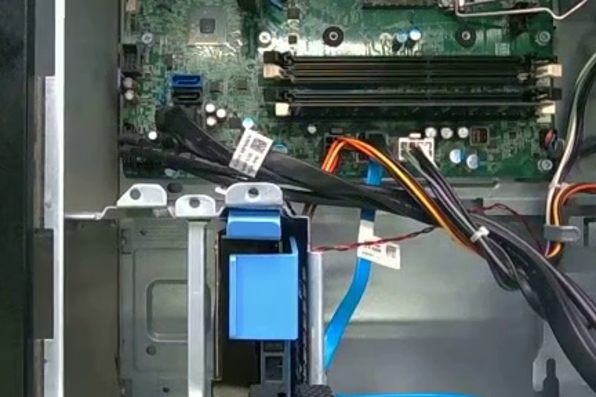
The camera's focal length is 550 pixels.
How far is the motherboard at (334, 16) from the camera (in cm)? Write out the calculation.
Physical size ~ 24.2 cm
Edge pixels: (125, 11), (554, 22)
Size in the image = sqrt((554 - 125)**2 + (22 - 11)**2) = 429 px
Distance from the camera = focal length * physical size / size in the image = 550 * 24.2 / 429 = 31.0 cm
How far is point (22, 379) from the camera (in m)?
0.15
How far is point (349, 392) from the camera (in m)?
0.32
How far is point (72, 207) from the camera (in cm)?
17.0
